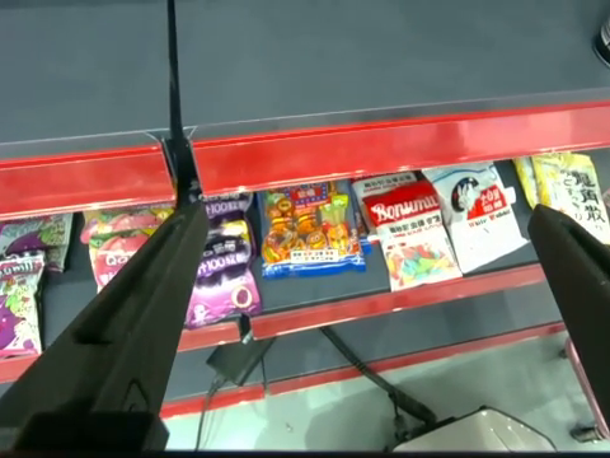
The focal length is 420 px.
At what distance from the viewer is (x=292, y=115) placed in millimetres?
276

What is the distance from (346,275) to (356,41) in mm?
409

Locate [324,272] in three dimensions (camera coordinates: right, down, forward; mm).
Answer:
(33, 71, 655)

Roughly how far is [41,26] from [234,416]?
3.110 ft

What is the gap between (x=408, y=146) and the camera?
29.6 centimetres

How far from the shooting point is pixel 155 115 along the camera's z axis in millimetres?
279

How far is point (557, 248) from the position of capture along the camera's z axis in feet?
0.341

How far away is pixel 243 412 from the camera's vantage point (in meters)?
1.042

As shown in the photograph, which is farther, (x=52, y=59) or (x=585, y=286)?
(x=52, y=59)

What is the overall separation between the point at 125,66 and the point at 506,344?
1125mm

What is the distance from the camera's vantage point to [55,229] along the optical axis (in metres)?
0.697

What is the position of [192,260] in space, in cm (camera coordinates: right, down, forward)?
(-2.9, 0.8, 11.1)

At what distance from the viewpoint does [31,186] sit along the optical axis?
0.283 metres

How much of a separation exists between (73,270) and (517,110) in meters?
0.667

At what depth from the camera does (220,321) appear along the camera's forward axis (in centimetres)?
62.5

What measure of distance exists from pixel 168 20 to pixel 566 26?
0.329 m

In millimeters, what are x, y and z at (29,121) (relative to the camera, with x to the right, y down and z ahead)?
(-174, -68, 276)

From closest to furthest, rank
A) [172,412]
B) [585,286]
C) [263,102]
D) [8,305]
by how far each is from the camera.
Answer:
[585,286] → [263,102] → [8,305] → [172,412]

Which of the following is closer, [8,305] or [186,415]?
[8,305]

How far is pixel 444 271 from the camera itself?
66.6cm

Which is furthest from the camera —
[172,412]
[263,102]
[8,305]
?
[172,412]

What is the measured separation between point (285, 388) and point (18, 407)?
1002 millimetres

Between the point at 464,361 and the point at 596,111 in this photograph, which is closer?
the point at 596,111
